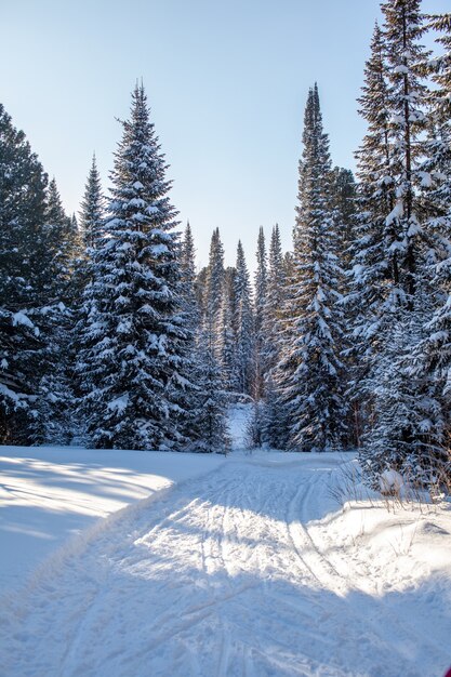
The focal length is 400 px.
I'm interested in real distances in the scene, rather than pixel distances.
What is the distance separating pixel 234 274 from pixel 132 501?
65338 millimetres

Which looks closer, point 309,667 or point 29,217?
point 309,667

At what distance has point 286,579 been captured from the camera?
432cm

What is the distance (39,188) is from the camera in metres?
18.9

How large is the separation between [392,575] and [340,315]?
18.2 meters

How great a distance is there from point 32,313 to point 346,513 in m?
14.9

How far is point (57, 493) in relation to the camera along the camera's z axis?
278 inches

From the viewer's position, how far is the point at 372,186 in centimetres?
1639

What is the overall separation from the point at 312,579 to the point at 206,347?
19174mm

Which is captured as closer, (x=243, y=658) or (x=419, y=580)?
(x=243, y=658)

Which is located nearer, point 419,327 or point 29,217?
point 419,327

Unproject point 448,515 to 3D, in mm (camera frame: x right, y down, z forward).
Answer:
(2975, 2361, 5340)

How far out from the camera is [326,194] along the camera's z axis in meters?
24.7

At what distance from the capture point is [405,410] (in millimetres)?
8328

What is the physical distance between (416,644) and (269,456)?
13885 millimetres

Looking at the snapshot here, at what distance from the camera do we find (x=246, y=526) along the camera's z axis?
20.5ft

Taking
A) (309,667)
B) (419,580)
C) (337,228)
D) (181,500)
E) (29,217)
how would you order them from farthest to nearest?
(337,228) → (29,217) → (181,500) → (419,580) → (309,667)

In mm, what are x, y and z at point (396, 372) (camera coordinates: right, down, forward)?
(3639, 726, 8516)

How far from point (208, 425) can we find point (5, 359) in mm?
10560

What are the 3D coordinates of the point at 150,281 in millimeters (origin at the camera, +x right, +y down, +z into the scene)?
(-3056, -2325, 16375)

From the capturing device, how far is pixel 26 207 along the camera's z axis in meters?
17.3

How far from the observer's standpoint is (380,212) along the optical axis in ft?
55.3

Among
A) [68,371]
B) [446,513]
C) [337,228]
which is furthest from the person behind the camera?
[337,228]
